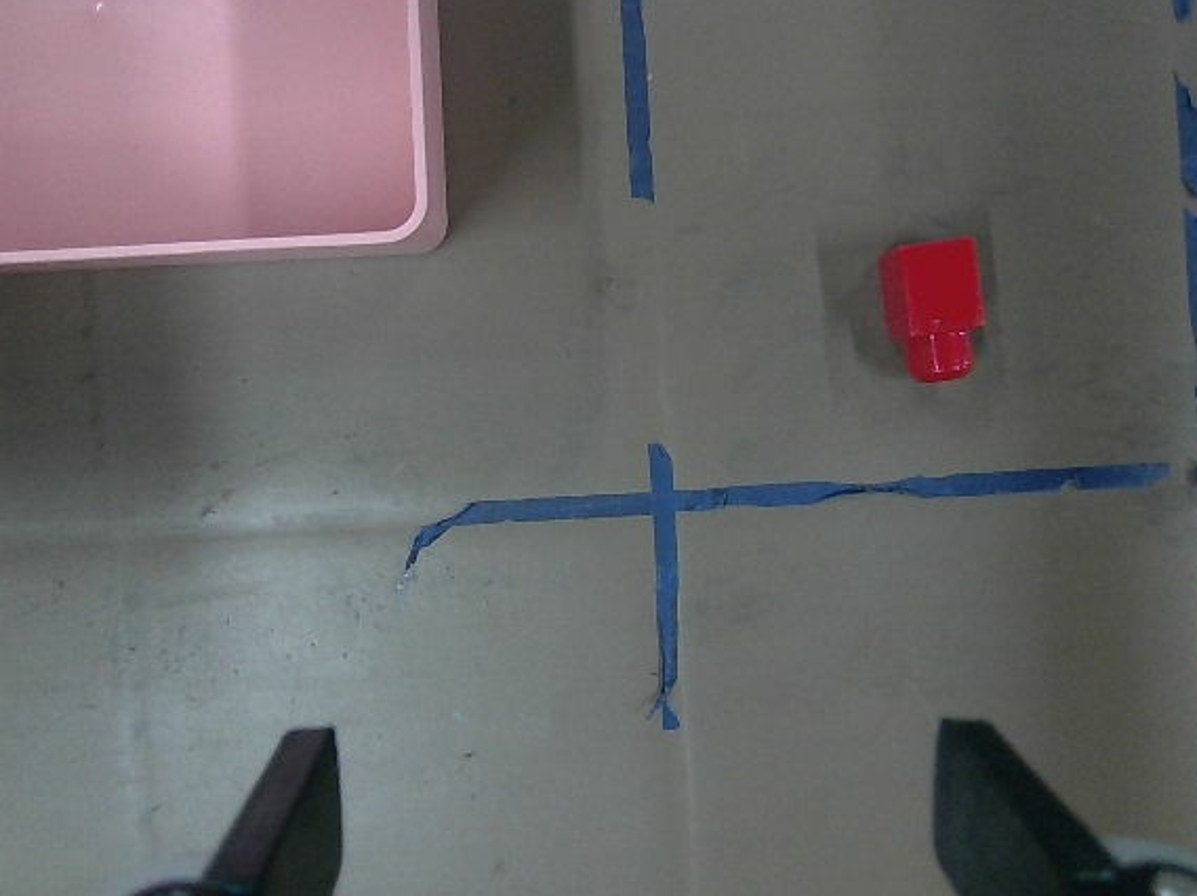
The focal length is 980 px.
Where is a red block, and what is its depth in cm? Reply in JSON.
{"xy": [930, 306], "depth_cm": 39.7}
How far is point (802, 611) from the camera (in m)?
0.433
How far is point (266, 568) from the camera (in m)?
0.443
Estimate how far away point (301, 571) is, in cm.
44.3
